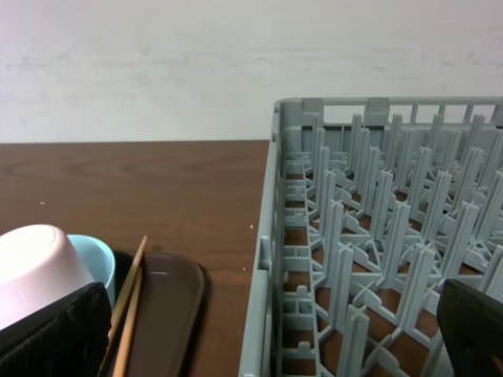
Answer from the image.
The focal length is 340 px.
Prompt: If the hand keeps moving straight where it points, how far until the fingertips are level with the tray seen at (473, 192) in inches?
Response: 11.4

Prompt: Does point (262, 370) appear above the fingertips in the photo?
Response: no

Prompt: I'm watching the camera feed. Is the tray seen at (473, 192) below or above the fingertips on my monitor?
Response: above

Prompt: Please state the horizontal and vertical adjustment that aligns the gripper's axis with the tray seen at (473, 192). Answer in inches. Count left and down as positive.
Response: [-9.5, 3.9]

